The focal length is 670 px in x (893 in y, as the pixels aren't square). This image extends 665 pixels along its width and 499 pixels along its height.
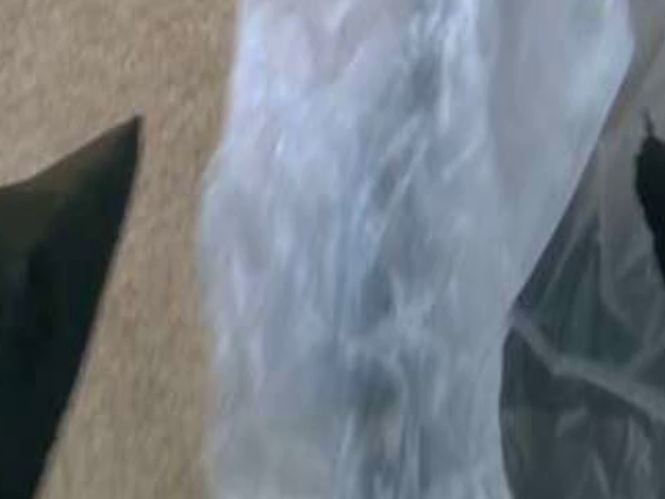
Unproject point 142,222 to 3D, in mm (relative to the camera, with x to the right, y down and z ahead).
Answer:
(-94, -10, 335)

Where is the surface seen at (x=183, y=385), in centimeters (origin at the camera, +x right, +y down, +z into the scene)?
(-6.9, 4.7, 32.2)

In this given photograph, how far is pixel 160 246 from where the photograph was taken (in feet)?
1.092

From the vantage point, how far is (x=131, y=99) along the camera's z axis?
1.135 feet

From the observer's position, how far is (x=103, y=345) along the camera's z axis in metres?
0.324

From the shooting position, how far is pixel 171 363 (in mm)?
324

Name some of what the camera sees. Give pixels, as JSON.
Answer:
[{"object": "trash bin", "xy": [415, 218]}]

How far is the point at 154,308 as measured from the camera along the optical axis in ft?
1.075

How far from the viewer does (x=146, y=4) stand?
355 millimetres

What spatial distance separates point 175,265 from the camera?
33.2cm

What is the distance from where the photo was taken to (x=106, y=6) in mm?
354
